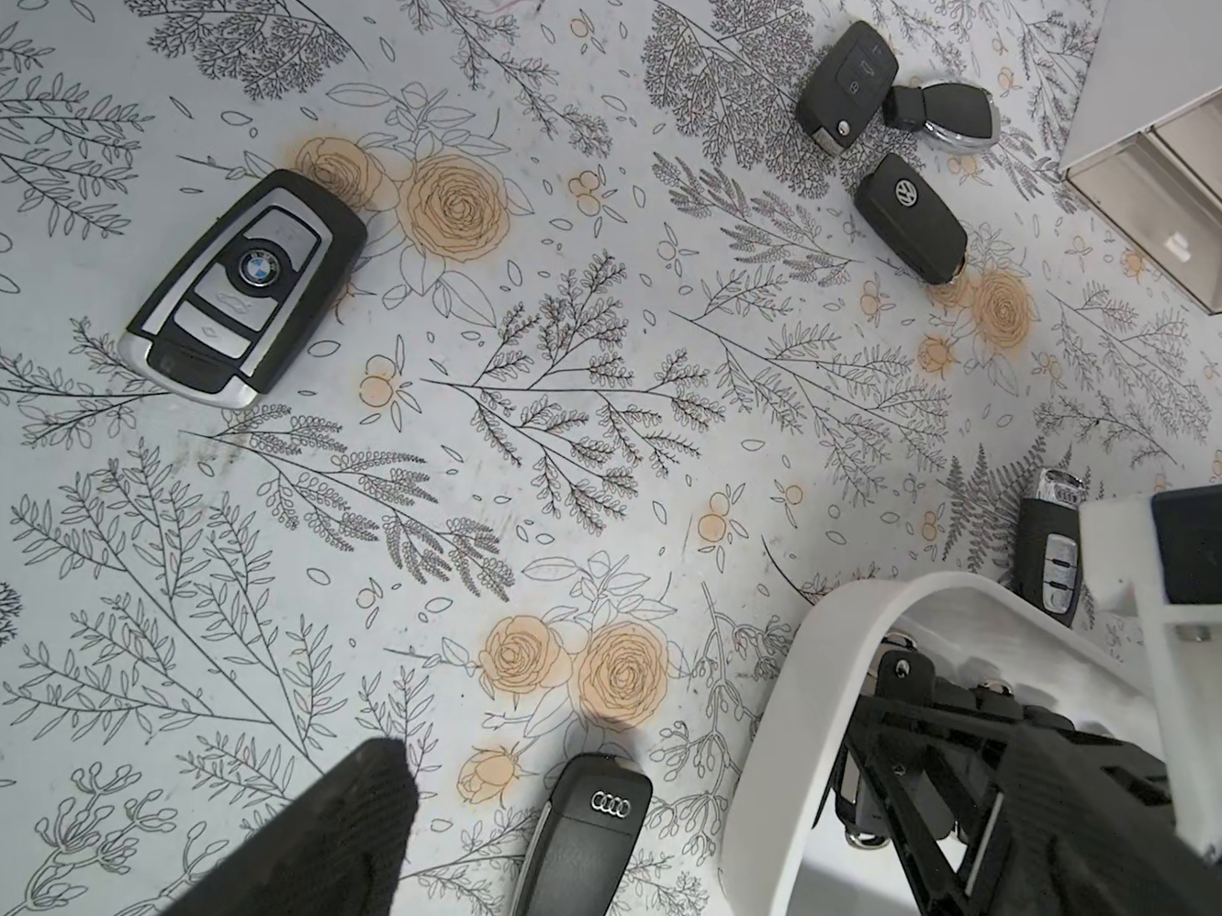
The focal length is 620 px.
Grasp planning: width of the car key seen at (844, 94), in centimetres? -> about 3.5 centimetres
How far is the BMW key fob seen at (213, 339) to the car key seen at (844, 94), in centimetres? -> about 26.8 centimetres
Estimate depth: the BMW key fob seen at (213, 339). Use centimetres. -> about 19.2 centimetres
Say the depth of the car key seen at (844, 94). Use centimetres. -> about 29.1 centimetres
